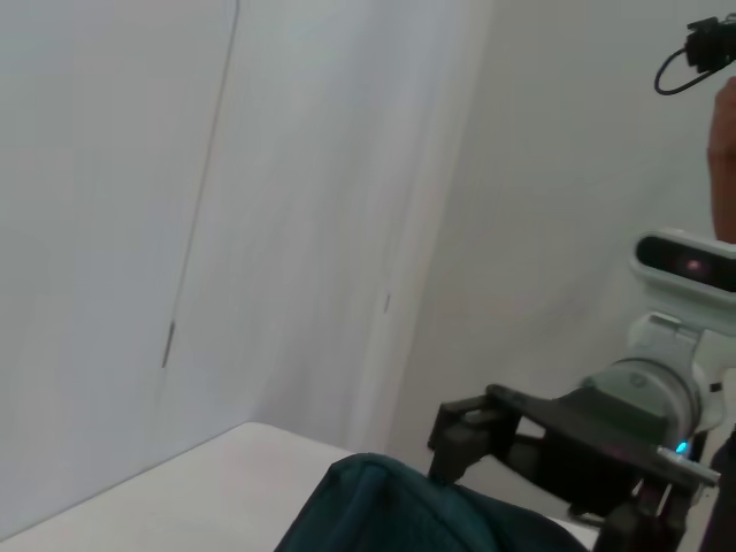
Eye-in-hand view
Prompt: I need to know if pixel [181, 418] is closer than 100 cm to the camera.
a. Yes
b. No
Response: a. Yes

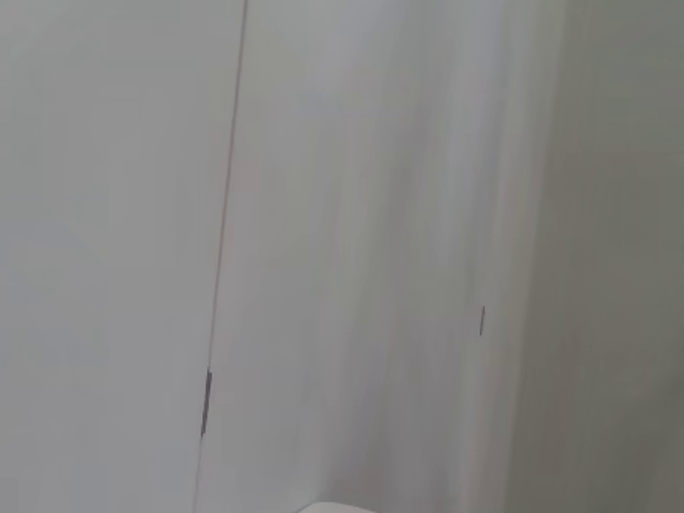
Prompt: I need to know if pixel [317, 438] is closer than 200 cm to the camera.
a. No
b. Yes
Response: b. Yes

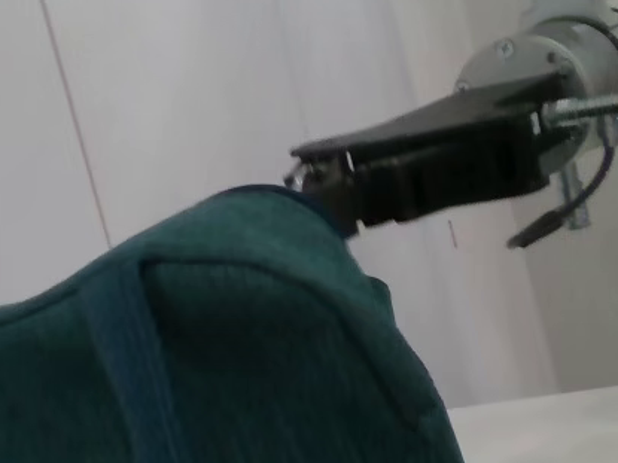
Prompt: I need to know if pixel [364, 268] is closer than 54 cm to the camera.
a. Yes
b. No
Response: b. No

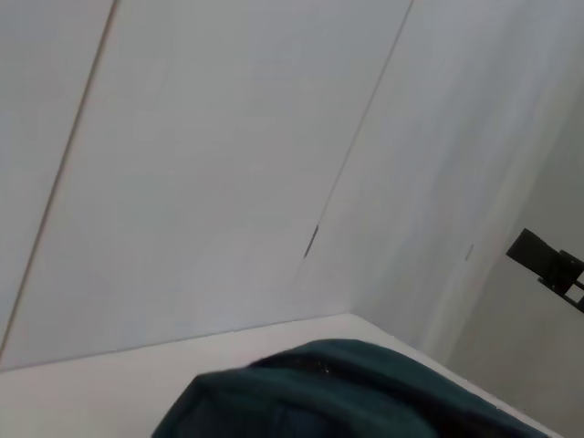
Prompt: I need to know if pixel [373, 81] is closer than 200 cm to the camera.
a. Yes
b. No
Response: a. Yes

